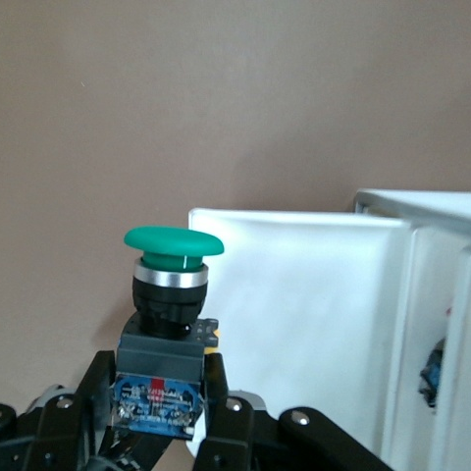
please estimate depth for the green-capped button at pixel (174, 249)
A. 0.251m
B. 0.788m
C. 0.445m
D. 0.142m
D
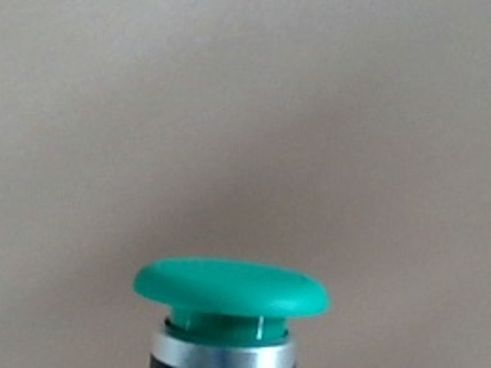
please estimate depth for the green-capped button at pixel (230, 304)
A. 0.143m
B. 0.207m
A
